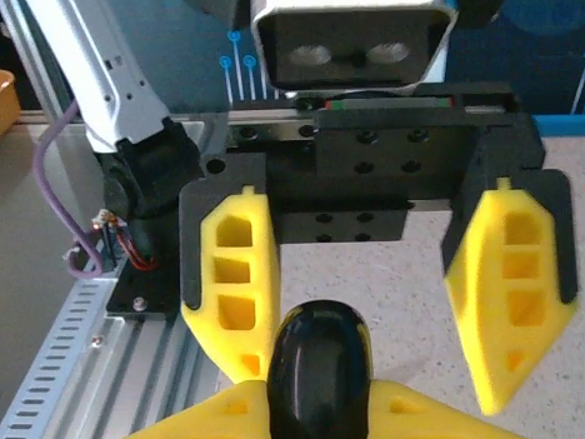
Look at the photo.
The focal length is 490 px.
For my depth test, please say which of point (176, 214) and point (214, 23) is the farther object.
That would be point (214, 23).
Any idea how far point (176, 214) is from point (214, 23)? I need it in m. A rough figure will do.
I get 0.35 metres.
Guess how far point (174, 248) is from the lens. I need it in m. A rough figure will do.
0.52 metres from the camera.
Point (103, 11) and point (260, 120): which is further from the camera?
Point (103, 11) is the farther one.
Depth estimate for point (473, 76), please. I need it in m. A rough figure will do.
Estimated at 0.74 metres.
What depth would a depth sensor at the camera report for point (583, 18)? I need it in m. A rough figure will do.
The depth is 0.67 metres.
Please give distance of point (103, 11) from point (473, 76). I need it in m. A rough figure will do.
Just about 0.54 metres.
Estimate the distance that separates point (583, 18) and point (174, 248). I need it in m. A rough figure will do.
Looks like 0.64 metres.
